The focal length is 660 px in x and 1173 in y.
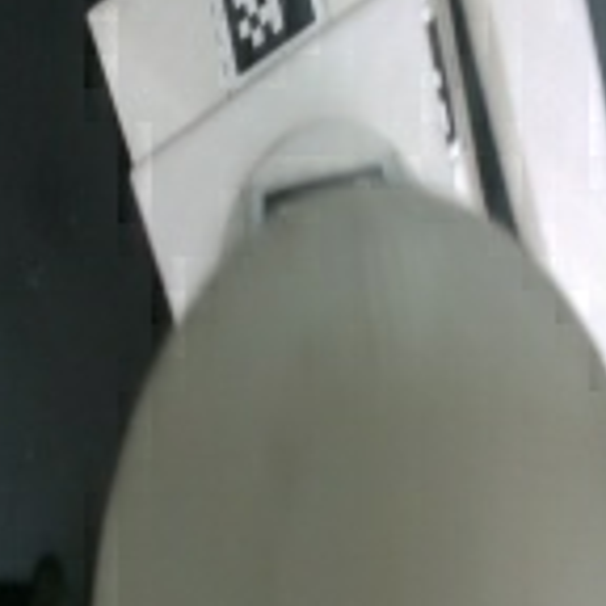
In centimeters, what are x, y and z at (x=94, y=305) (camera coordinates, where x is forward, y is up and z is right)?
(19.8, 0.0, -6.1)

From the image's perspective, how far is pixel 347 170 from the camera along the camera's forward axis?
0.12 metres

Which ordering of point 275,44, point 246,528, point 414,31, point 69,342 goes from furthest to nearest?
point 69,342 > point 275,44 > point 414,31 > point 246,528

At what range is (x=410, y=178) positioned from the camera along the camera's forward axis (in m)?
0.13

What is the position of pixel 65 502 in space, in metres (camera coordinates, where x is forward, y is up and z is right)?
(0.212, -0.035, -0.074)

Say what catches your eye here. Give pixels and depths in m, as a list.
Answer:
- bulb (376, 494): 0.068 m

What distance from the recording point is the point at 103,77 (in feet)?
0.60

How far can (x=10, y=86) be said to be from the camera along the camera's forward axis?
18.3 cm

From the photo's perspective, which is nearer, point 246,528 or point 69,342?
point 246,528

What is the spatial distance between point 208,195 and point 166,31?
53 mm

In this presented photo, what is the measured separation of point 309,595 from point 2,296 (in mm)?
157

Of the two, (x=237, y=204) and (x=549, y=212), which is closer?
(x=237, y=204)

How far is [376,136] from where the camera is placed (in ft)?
0.41

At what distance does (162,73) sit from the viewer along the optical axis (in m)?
0.17

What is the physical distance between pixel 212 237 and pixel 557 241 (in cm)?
9.2

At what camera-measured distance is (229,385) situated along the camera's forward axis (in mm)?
74

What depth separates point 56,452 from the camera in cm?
20.8

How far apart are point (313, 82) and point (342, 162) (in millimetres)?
10
